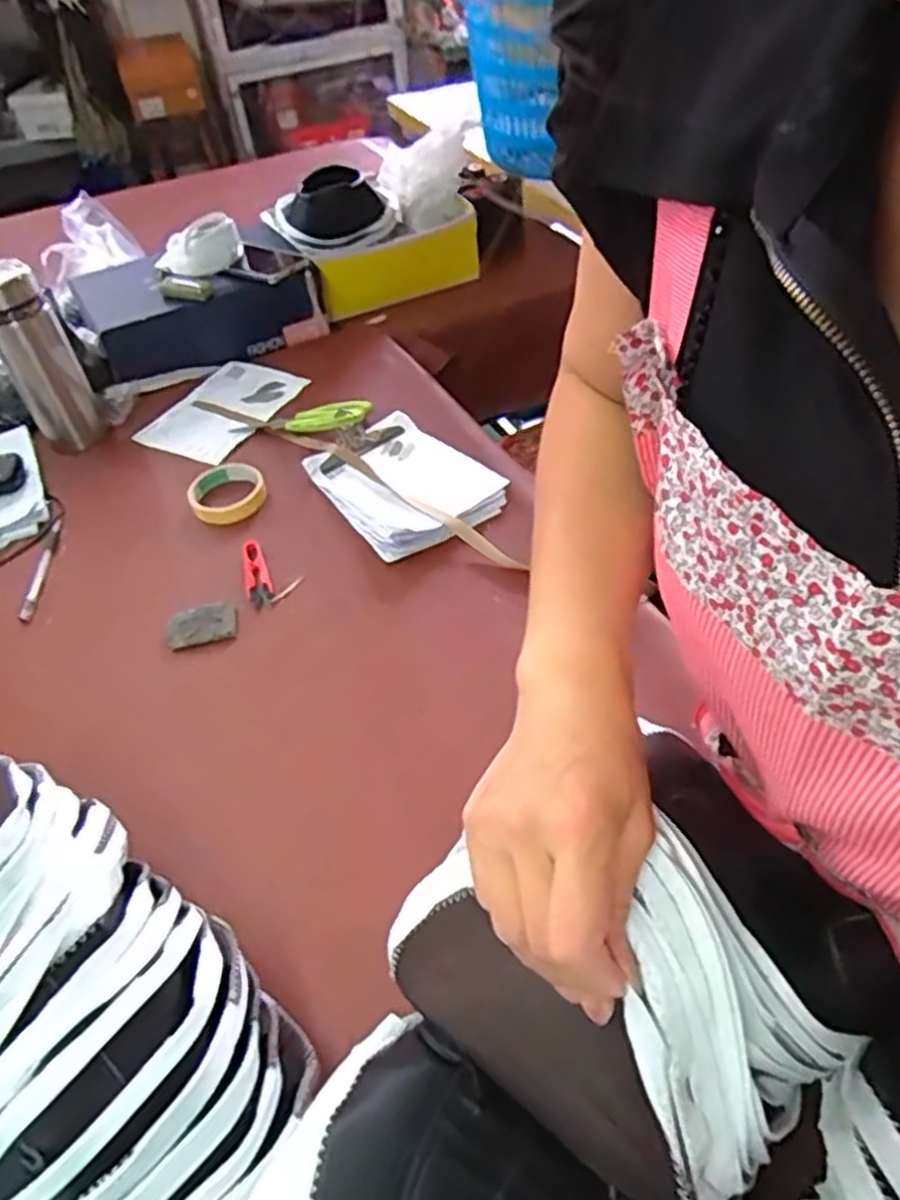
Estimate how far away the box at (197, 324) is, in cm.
112.6
